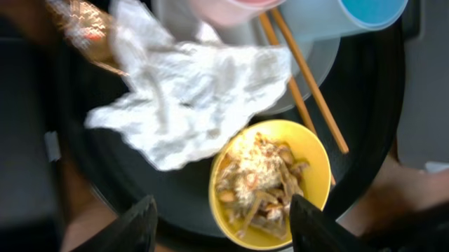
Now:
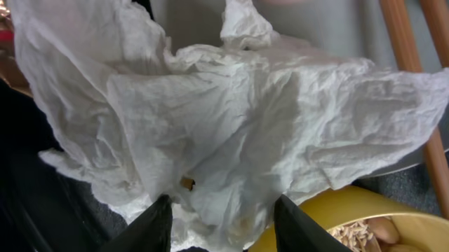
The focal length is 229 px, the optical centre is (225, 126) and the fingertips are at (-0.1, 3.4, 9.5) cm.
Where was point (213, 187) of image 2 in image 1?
[199, 106]
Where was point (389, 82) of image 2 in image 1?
[266, 54]
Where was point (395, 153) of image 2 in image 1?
[277, 82]
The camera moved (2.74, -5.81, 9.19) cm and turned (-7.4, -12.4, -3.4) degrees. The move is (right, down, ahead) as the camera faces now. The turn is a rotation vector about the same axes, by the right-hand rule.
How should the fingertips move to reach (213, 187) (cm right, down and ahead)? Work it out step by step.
In image 1: (199, 106)
Lens distortion: small
Without the rotation = (199, 106) rotated by (7.4, 12.4, 3.4) degrees = (251, 76)
Shift in y = 76 - 187 = -111 px
Pixels from centre = 76 - 126 = -50 px
Depth = (focal length * move down - pixels from centre * move ahead) / shift = (229 * (-5.81) - (-50) * 9.19) / (-111) = (-1330.49 - (-459.5)) / (-111) = -870.99 / (-111) = 7.8 cm
Right of the camera = (x - centre x) * depth / focal length = (213 - 225) * 7.8 / 229 = -0.4 cm
Down from the camera = (y - centre y) * depth / focal length = (187 - 126) * 7.8 / 229 = 2.1 cm
From the fingertips = (right, down, depth) - fingertips = (-0.4, 2.1, 7.8) - (-0.1, 3.4, 9.5) = (-0.3, -1.3, -1.7) cm
Between the fingers? no
